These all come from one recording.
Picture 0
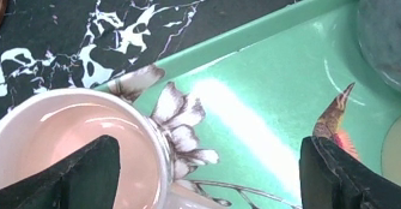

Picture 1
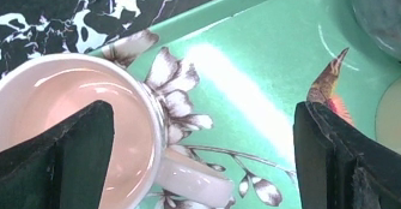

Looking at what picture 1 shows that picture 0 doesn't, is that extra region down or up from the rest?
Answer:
Down
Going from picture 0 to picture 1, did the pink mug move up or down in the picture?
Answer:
Up
